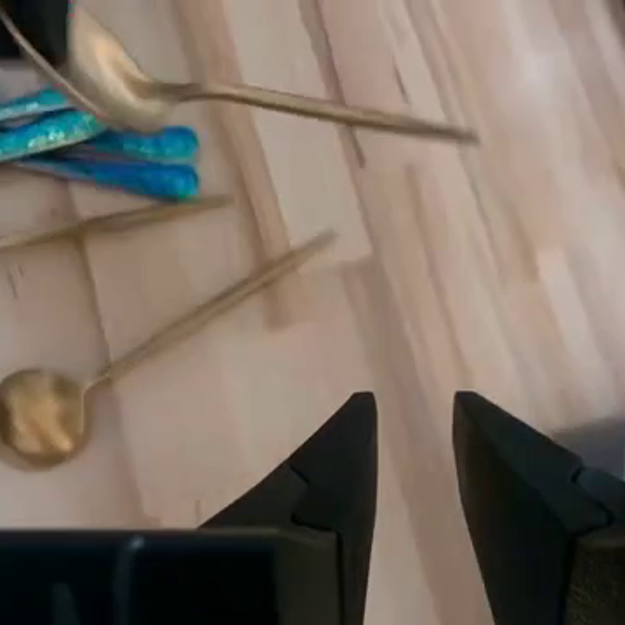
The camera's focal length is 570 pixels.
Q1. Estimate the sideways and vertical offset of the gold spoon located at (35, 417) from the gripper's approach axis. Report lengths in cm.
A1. Left: 14.4 cm and down: 6.1 cm.

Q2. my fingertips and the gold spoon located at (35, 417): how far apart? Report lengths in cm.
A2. Approx. 18.5 cm.

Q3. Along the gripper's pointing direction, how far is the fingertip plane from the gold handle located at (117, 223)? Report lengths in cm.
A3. Approx. 16.0 cm.

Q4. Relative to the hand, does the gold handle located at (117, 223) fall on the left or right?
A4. Left.

